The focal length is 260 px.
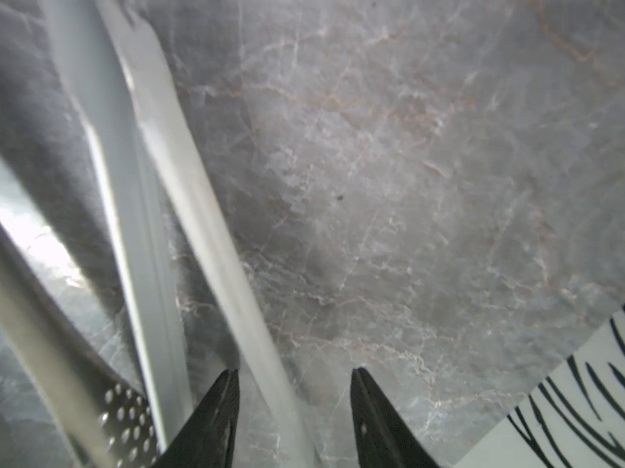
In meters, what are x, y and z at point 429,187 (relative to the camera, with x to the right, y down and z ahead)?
(0.040, -0.015, 0.094)

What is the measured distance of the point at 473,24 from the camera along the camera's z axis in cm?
7.9

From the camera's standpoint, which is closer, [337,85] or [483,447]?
[337,85]

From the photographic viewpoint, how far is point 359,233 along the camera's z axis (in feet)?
0.31

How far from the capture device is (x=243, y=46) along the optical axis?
0.07 m

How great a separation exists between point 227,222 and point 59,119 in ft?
0.16

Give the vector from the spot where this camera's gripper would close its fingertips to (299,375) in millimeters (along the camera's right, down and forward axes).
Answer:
(1, 4, 13)

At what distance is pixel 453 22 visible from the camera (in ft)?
0.26

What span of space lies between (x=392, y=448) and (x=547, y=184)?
0.10 meters

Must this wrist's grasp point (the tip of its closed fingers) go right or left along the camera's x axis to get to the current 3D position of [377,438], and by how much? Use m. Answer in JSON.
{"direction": "right", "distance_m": 0.023}

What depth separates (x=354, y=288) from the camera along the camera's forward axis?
10.1 cm

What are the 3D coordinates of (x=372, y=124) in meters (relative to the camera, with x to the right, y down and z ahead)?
(0.018, -0.031, 0.082)

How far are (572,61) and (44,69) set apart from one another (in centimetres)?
15.2

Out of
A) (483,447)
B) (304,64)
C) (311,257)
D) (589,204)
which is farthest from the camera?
(483,447)

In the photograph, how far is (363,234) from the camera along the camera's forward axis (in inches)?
3.69

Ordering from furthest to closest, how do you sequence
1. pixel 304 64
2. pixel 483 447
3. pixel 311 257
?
pixel 483 447 → pixel 311 257 → pixel 304 64

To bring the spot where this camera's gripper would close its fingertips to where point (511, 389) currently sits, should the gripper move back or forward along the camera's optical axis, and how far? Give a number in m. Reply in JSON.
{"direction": "forward", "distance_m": 0.050}

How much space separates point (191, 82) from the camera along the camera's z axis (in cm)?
6.6

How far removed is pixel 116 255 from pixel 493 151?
0.13 m

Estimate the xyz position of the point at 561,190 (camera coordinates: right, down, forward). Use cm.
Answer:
(9.5, -1.5, 10.8)

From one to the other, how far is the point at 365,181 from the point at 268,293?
0.05 m

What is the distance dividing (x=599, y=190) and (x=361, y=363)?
115 millimetres

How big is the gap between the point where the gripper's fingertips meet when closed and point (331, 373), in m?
0.02

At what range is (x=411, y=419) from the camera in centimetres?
13.5

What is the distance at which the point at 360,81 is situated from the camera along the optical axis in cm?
7.7

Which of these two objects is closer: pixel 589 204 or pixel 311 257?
pixel 311 257
